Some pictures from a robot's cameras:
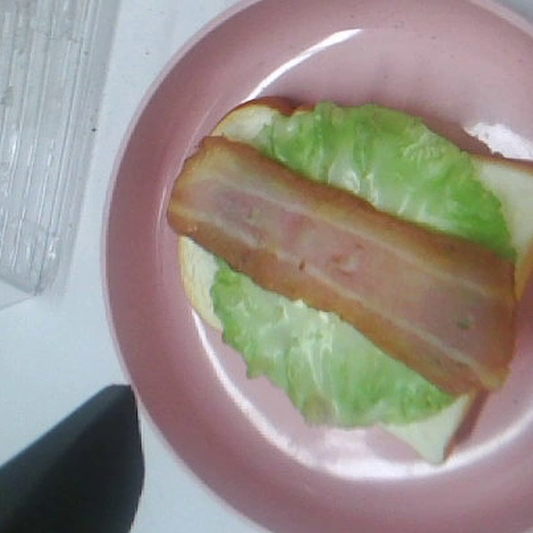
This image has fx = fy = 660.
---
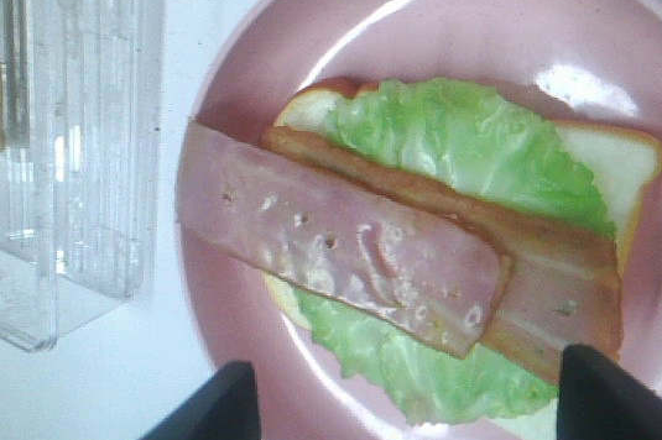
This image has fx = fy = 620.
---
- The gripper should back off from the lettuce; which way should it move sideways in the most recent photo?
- Left
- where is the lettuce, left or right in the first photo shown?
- Right
